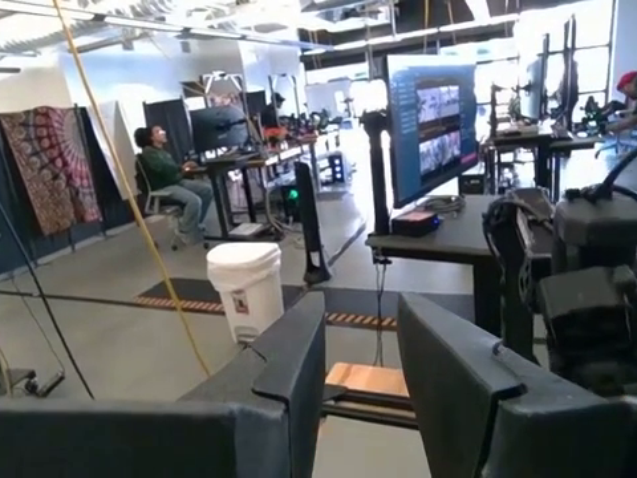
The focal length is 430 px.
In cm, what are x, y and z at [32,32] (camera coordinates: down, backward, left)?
(-224.3, -470.4, 310.5)

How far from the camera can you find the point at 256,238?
472.2cm

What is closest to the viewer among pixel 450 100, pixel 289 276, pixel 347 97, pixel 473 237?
pixel 473 237

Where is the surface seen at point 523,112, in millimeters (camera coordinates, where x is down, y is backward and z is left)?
(-1073, -3603, -1738)

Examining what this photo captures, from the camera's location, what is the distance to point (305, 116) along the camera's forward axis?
207.55 inches

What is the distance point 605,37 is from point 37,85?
6226mm

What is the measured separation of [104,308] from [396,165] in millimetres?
3291

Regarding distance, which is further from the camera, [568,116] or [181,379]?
[568,116]

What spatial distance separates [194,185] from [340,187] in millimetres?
1998

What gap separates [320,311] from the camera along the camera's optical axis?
0.306 ft

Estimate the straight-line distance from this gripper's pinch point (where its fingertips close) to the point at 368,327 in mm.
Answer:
2787

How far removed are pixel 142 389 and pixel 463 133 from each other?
2211 millimetres

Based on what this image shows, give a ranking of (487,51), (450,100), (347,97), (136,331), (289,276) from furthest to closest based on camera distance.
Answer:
(347,97) > (487,51) > (289,276) > (136,331) > (450,100)

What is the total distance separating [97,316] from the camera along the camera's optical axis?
3546mm

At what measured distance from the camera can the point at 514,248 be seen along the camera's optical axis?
2.042 ft

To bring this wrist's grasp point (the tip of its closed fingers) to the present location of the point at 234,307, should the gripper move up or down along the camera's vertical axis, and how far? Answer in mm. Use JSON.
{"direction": "down", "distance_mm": 416}

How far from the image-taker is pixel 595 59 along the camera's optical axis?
4420 millimetres

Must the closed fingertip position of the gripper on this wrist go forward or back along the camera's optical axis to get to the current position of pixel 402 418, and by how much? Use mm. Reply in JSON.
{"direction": "forward", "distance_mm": 691}

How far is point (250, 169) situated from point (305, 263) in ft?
5.29

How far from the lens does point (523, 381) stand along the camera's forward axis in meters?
0.06

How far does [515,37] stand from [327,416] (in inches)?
188.50

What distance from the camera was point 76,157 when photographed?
5051 millimetres

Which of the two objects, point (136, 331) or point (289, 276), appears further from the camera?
point (289, 276)

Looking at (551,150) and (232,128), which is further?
(232,128)

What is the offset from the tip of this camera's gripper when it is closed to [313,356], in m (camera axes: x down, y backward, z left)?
(0.002, 0.029, 0.013)

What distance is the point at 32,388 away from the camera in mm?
2592

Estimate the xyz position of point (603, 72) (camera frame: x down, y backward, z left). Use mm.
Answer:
(-1759, -4461, -3009)
